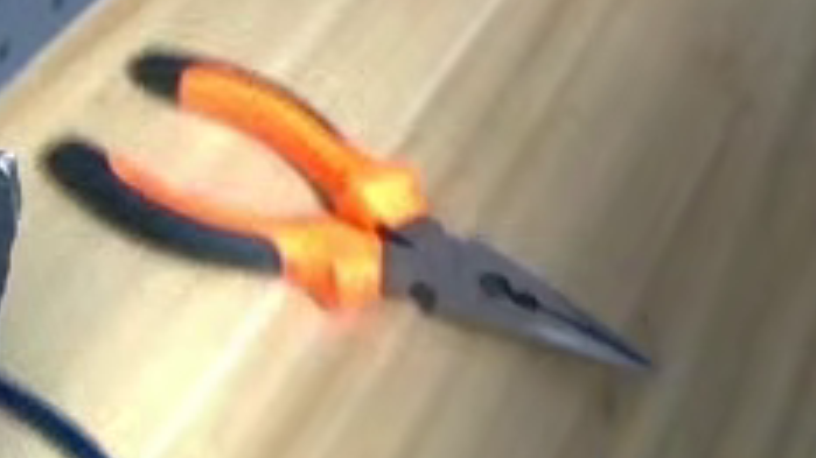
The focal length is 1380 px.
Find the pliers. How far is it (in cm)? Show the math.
Position in the image: (376, 246)
Edges: (329, 307), (388, 161)
Size in the image = √((388 - 329)² + (307 - 161)²) = 157 px
Actual size ≈ 4.2 cm
Distance from the camera = focal length · actual size / size in the image = 1380 · 4.2 / 157 = 36.9 cm
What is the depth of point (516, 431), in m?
0.33
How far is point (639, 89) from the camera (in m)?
0.41
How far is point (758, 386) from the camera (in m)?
0.34
